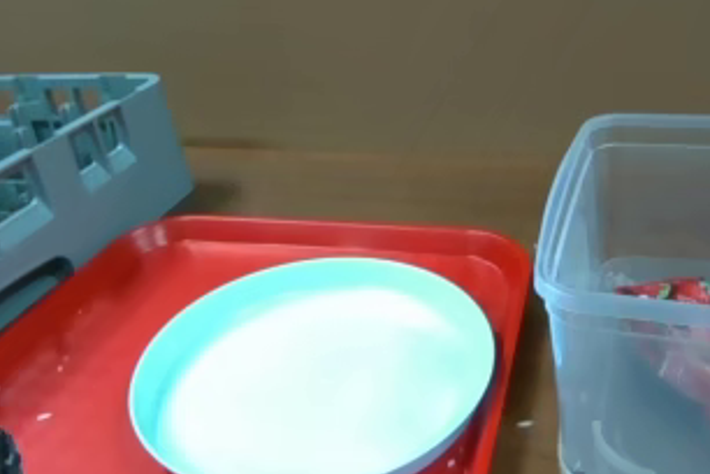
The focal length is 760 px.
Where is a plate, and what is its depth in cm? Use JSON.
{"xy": [309, 379], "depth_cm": 39.5}
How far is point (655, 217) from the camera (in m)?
0.42
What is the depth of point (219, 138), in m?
0.73
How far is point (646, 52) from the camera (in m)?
0.56
